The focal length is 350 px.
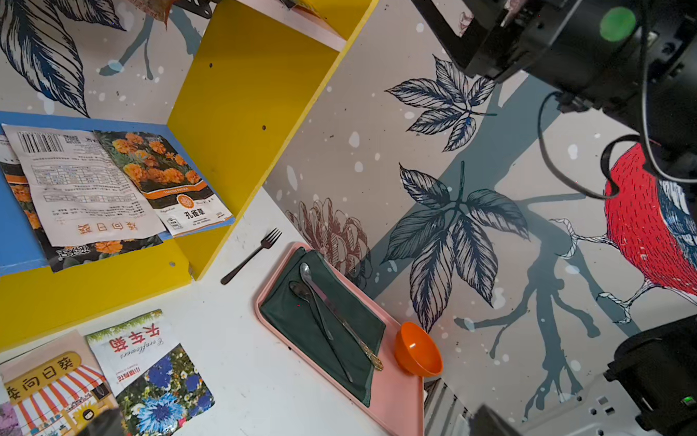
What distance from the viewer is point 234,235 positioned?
69.1 centimetres

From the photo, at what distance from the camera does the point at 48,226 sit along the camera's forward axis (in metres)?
0.284

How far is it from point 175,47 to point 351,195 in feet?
1.592

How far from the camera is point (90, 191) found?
0.344m

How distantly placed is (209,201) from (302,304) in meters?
0.291

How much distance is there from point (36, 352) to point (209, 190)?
10.63 inches

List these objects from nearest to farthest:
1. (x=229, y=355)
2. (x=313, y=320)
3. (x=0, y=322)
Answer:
(x=0, y=322), (x=229, y=355), (x=313, y=320)

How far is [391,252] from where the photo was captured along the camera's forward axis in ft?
2.784

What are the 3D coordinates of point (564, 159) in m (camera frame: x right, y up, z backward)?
(0.374, 0.097, -0.685)

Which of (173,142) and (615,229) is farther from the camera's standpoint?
(615,229)

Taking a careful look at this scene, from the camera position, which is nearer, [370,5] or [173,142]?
[370,5]

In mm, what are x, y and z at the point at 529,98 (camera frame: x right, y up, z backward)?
(320, 202, -694)

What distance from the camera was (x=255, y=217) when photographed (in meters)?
0.778

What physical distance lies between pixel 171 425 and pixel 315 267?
43.3cm

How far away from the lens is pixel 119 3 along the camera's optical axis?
51.0 cm

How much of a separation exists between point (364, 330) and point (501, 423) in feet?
2.256

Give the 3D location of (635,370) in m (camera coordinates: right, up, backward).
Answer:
(0.275, -0.140, -0.384)

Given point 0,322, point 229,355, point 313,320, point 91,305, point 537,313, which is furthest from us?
point 537,313

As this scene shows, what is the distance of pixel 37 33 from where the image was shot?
44.7cm

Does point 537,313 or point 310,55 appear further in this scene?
point 537,313

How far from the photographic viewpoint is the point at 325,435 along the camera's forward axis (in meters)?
0.525

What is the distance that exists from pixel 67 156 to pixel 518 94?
0.727 m

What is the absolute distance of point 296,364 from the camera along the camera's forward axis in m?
0.578
